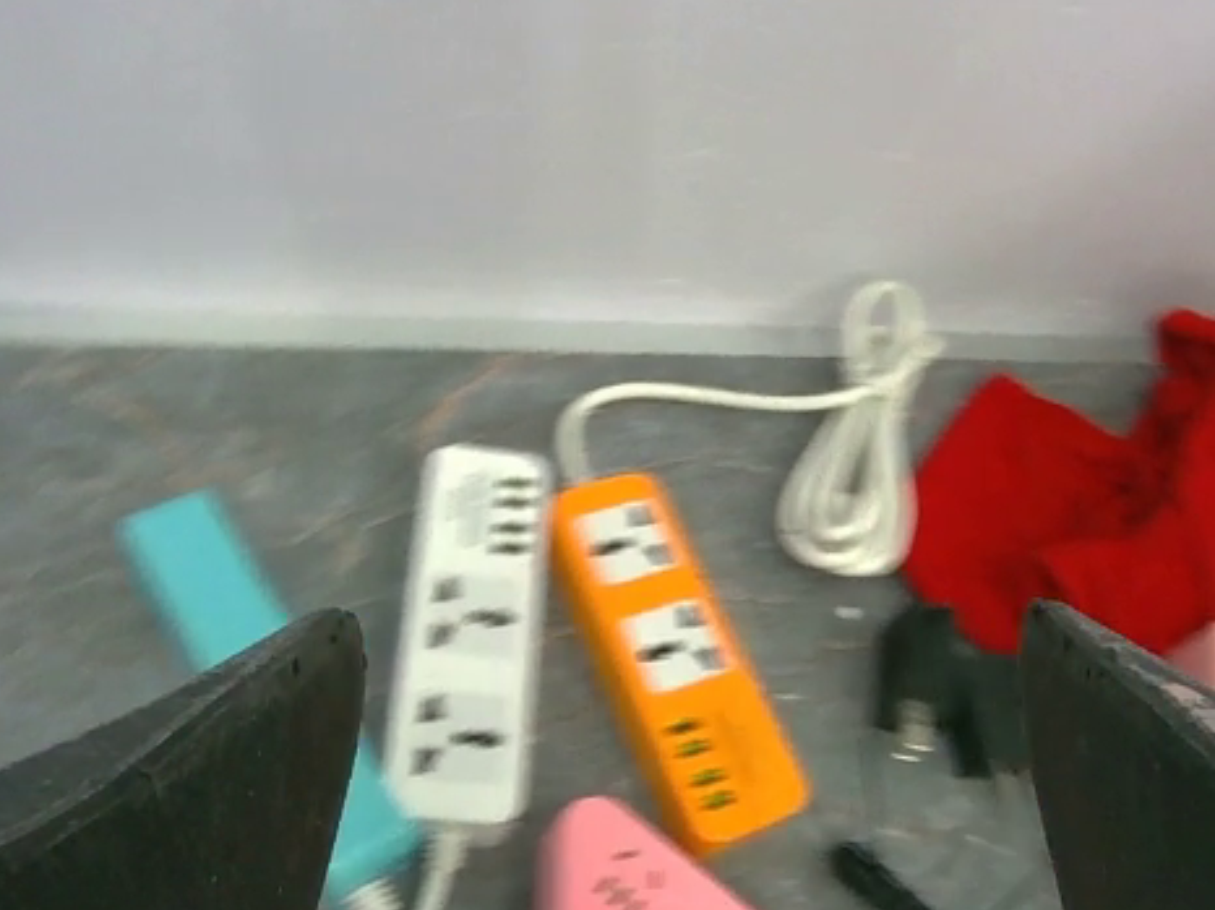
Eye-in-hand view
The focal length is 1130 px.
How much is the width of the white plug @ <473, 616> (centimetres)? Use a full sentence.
Width-wise, the white plug @ <473, 616> comes in at 5.2 cm.
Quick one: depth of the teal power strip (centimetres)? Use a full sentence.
From the viewpoint of this photo, the teal power strip is 39.5 cm away.
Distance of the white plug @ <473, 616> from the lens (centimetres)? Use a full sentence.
In this image, the depth of the white plug @ <473, 616> is roughly 43.8 cm.
